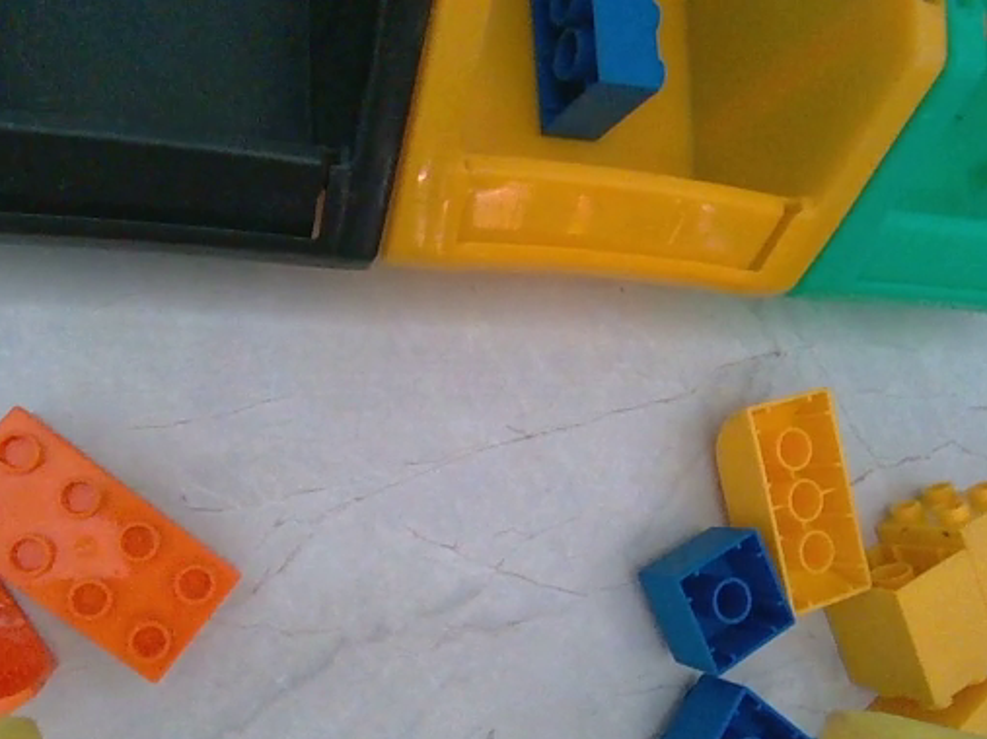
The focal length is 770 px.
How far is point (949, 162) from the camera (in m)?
0.278
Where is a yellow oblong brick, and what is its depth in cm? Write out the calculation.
Position in the image: (795, 494)
Endpoints: (767, 404), (812, 609)
Span in the image = √((812 - 767)² + (609 - 404)²) = 210 px
Real span ≈ 6.3 cm
Distance from the camera = focal length · real span / span in the image = 770 · 6.3 / 210 = 23.1 cm
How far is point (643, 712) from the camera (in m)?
0.233
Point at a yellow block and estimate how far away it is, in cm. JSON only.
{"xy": [945, 607], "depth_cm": 23.0}
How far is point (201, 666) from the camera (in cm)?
19.6
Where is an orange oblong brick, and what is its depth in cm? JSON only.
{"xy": [74, 545], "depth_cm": 17.0}
